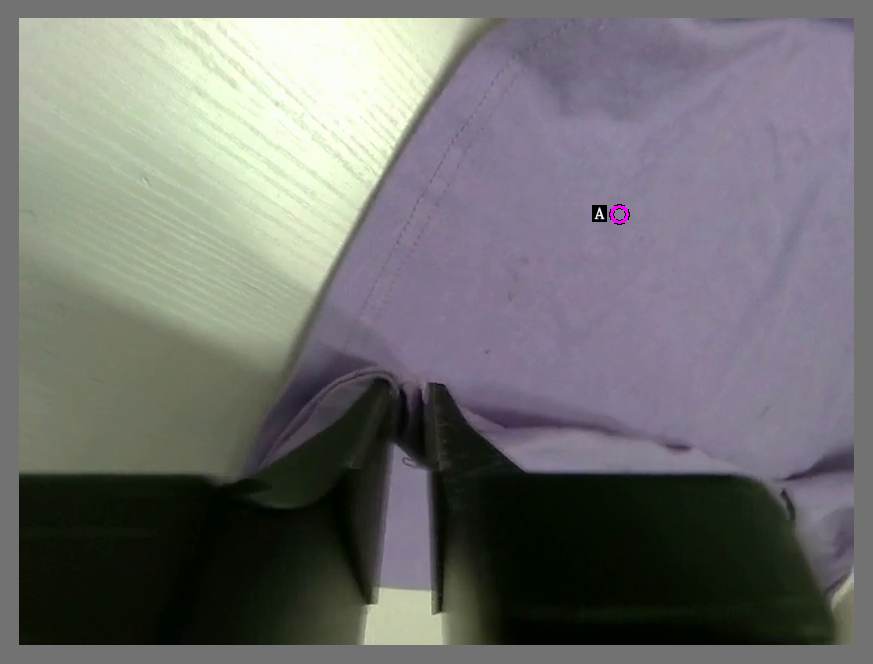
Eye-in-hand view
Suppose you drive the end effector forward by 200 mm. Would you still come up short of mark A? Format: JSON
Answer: {"result": false}
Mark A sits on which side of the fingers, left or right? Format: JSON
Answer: {"result": "right"}
